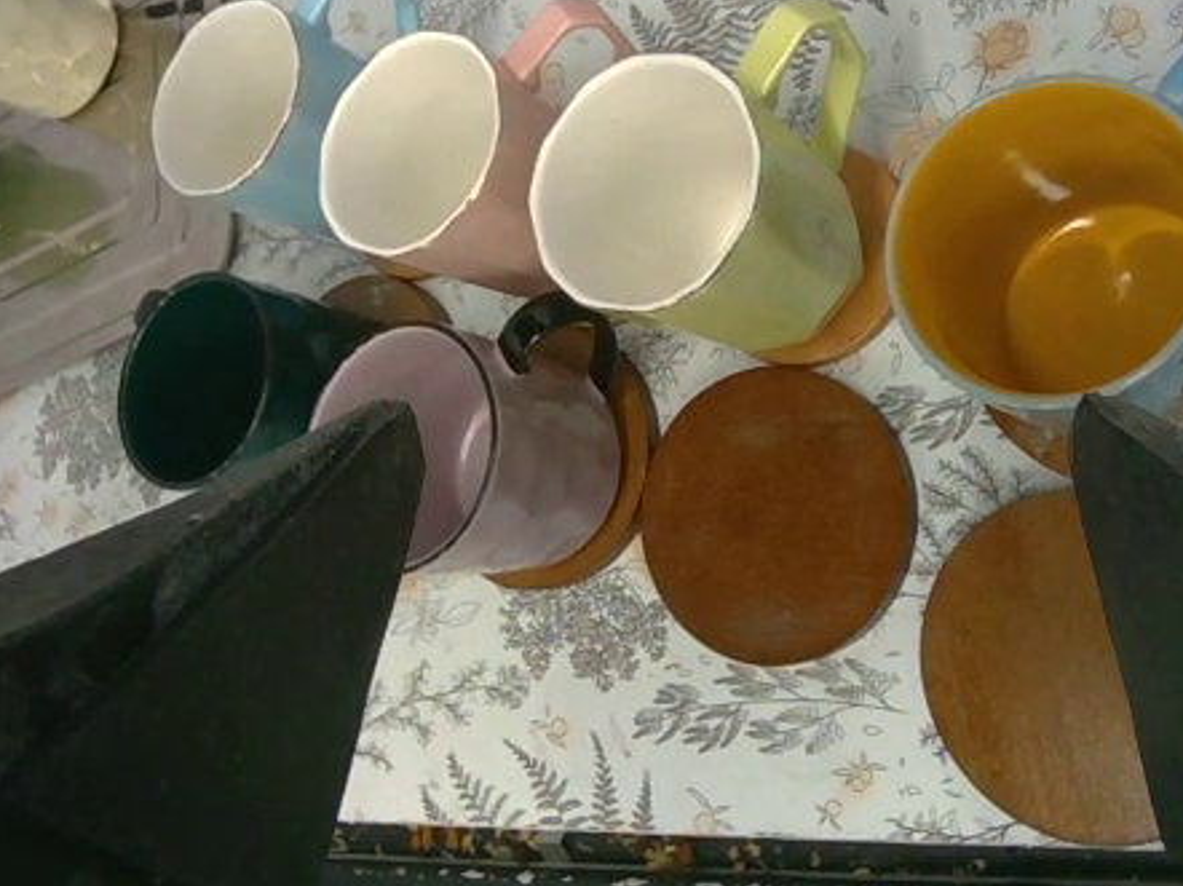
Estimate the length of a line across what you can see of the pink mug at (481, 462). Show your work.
True span: about 8.9 cm
Edges: (453, 331), (505, 569)
Apparent span = sqrt((505 - 453)^2 + (569 - 331)^2) = 244 px
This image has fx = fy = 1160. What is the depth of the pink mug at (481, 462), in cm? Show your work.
Distance = focal length * true span / apparent span = 1160 * 8.9 / 244 = 42.3 cm
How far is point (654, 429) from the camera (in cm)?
46.7
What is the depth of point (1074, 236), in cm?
38.8
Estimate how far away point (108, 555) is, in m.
0.093
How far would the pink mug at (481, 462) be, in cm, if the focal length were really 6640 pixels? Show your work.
Distance = focal length * true span / apparent span = 6640 * 8.9 / 244 = 242.2 cm
